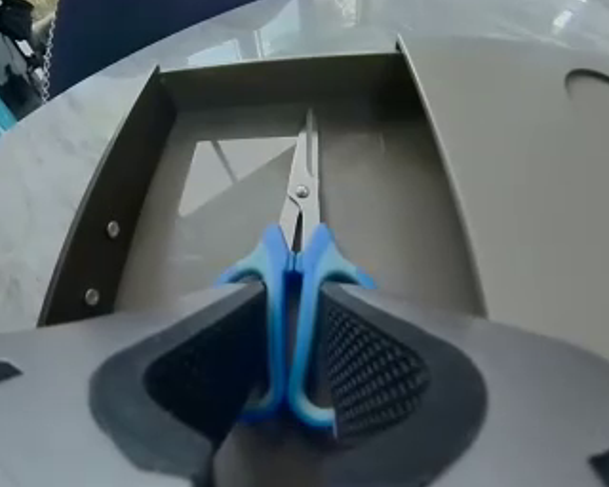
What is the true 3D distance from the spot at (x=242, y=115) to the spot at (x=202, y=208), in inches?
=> 2.3
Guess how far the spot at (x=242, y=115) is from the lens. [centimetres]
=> 14.7
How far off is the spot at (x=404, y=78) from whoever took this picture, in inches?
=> 5.1
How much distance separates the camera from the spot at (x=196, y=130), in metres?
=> 0.146
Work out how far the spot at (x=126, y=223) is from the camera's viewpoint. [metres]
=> 0.133
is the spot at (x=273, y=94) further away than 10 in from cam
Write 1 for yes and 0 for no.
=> 0
